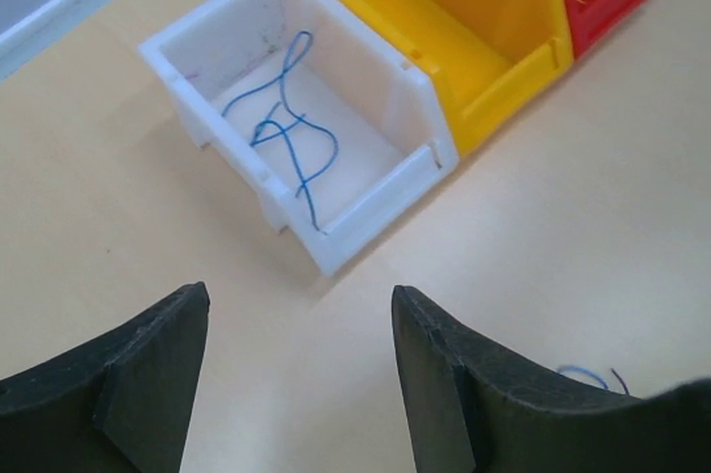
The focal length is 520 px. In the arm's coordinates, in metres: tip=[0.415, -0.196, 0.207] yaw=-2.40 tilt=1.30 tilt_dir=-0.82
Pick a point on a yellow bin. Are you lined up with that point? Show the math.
Yellow bin: pixel (469, 8)
Where the gripper would land if lowered vertically: (320, 382)
Error right in the picture ≈ 0.116 m
Error up in the picture ≈ 0.272 m
Picture right, in the arm's axes = (cos(yaw), sin(yaw)) = (cos(-2.40), sin(-2.40)) = (-0.737, -0.675)
Picture up, in the arm's axes = (-sin(yaw), cos(yaw)) = (0.675, -0.737)
Move = error right × picture right + error up × picture up = 0.116 × (-0.737, -0.675) + 0.272 × (0.675, -0.737) = (0.098, -0.279) m
Target = tip + move = (0.415, -0.196) + (0.098, -0.279) = (0.513, -0.475) m
Length of the move = √(0.098² + (-0.279)²) = 0.296 m
Lined up (within 0.02 m)? 0.296 ≥ 0.02, so no
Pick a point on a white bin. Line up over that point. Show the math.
White bin: pixel (354, 86)
Where the gripper would land if lowered vertically: (320, 382)
Error right in the picture ≈ 0.025 m
Error up in the picture ≈ 0.194 m
Picture right, in the arm's axes = (cos(yaw), sin(yaw)) = (cos(-2.40), sin(-2.40)) = (-0.737, -0.675)
Picture up, in the arm's axes = (-sin(yaw), cos(yaw)) = (0.675, -0.737)
Move = error right × picture right + error up × picture up = 0.025 × (-0.737, -0.675) + 0.194 × (0.675, -0.737) = (0.113, -0.160) m
Target = tip + move = (0.415, -0.196) + (0.113, -0.160) = (0.528, -0.356) m
Length of the move = √(0.113² + (-0.160)²) = 0.196 m
Lined up already (within 0.02 m)? 0.196 ≥ 0.02, so no
